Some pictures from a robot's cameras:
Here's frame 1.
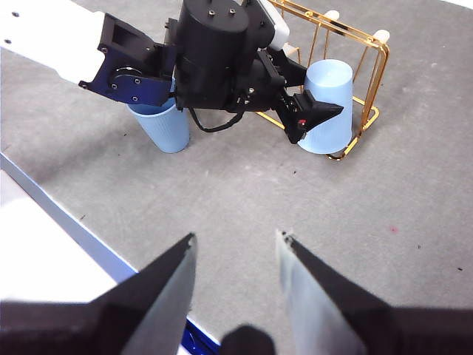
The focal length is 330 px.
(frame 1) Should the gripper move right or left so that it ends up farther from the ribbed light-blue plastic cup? Left
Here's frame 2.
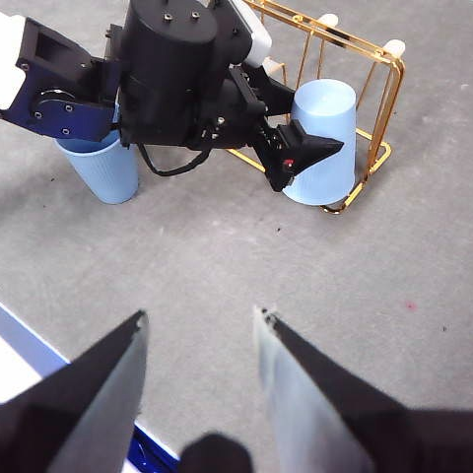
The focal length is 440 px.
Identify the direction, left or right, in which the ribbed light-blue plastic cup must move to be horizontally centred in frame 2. Left
